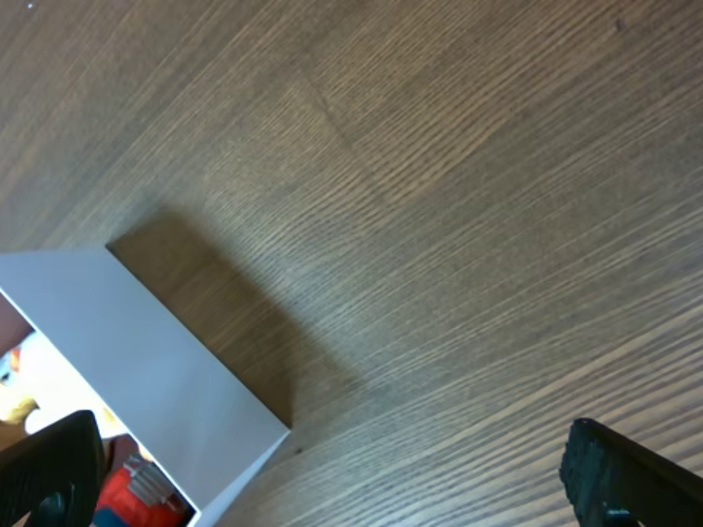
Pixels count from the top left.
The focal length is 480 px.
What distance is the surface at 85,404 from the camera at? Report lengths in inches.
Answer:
Approximately 11 in
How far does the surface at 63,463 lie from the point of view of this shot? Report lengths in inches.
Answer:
Approximately 3 in
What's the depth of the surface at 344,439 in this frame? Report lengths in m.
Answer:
Approximately 0.29 m
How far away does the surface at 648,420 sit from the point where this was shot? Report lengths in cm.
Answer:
Approximately 23 cm
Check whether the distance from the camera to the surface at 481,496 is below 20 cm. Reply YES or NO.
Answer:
NO
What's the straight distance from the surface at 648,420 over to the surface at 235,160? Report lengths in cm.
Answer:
Approximately 27 cm
